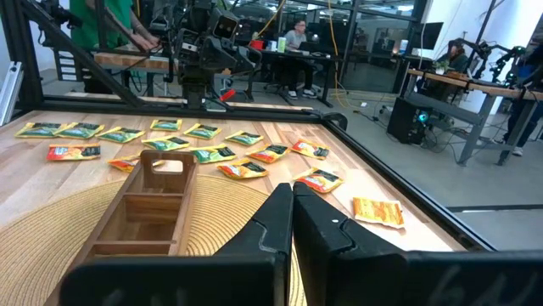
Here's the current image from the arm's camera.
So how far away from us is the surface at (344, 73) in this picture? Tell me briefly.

The z-distance from the camera to the surface at (344, 73) is 446.1 centimeters.

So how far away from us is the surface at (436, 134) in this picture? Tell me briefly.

The z-distance from the camera to the surface at (436, 134) is 334.8 centimeters.

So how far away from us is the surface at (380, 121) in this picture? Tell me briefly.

The z-distance from the camera to the surface at (380, 121) is 396.0 centimeters.

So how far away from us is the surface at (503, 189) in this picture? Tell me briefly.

The z-distance from the camera to the surface at (503, 189) is 246.1 centimeters.

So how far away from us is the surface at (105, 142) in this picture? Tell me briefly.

The z-distance from the camera to the surface at (105, 142) is 52.6 centimeters.

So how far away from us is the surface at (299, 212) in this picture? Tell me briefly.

The z-distance from the camera to the surface at (299, 212) is 8.7 centimeters.

